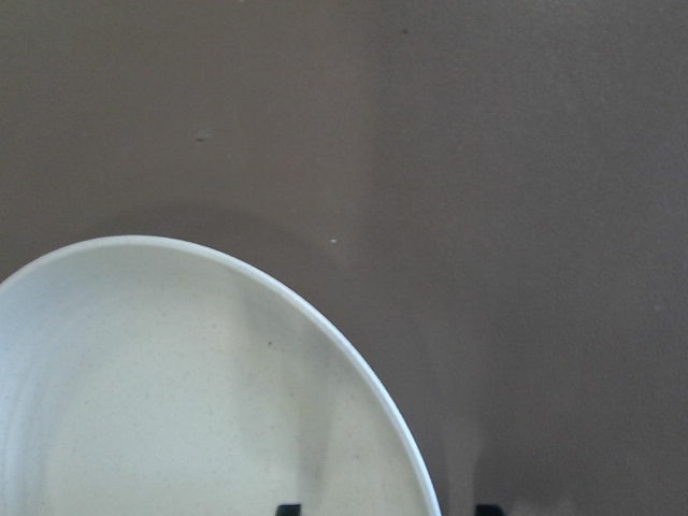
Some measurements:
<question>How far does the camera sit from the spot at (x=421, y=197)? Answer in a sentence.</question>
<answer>The spot at (x=421, y=197) sits 0.168 m from the camera.</answer>
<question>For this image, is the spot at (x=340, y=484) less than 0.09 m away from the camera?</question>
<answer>no</answer>
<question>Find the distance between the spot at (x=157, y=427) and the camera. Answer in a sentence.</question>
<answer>The scene depth at the spot at (x=157, y=427) is 0.192 m.</answer>
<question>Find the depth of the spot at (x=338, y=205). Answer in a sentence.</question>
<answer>Measured from the camera, the spot at (x=338, y=205) is 0.176 m away.</answer>
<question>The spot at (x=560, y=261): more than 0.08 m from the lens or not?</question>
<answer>yes</answer>
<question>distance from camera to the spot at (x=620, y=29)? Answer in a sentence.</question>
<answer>The spot at (x=620, y=29) is at a depth of 0.151 m.</answer>
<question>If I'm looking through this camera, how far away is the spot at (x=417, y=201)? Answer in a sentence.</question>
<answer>From the viewpoint of this photo, the spot at (x=417, y=201) is 0.168 m away.</answer>
